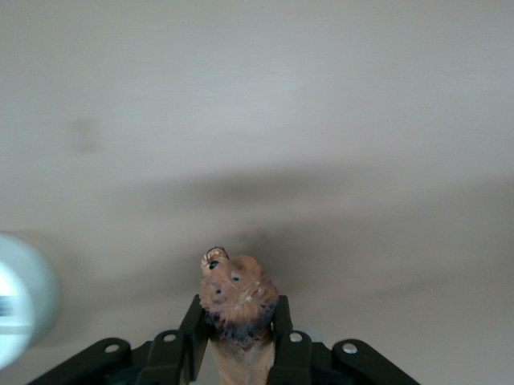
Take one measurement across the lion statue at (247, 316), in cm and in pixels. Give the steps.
Real size ~ 2.8 cm
Opposite edges: (206, 316), (272, 316)
Size in the image = 272 - 206 = 66 px
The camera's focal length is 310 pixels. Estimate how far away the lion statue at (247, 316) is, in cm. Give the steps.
Depth = focal length * real size / size in the image = 310 * 2.8 / 66 = 13.2 cm
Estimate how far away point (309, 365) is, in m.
0.099
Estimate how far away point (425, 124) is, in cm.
27.9
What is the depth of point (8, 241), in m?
0.272
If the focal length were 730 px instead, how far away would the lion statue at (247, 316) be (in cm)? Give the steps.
Depth = focal length * real size / size in the image = 730 * 2.8 / 66 = 31.0 cm
